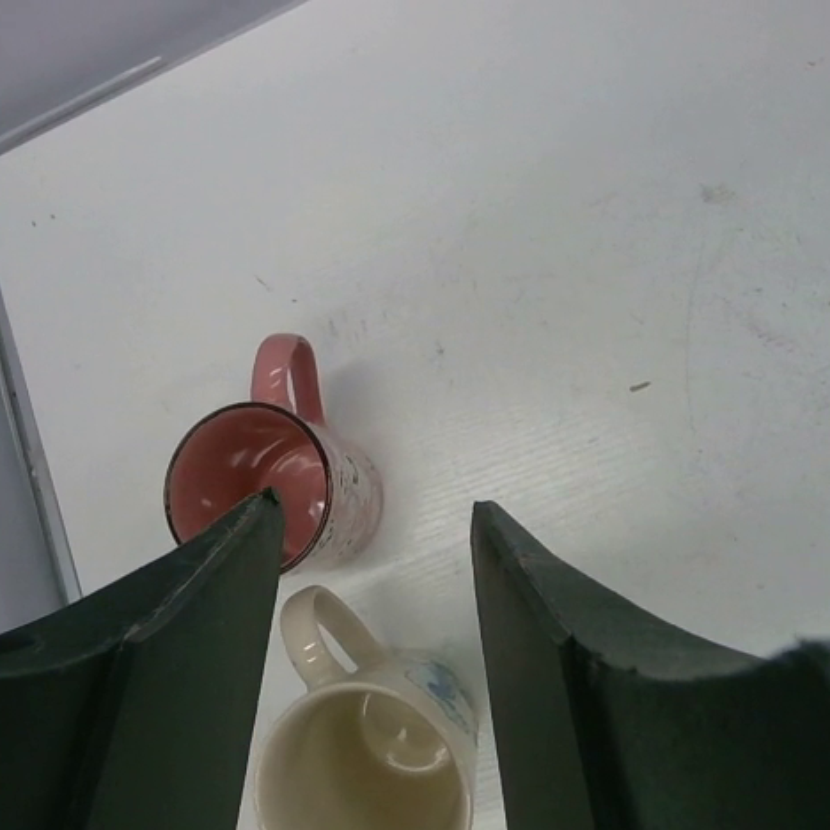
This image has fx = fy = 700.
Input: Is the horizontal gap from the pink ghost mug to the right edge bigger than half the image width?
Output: yes
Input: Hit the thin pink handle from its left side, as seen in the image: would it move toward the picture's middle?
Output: yes
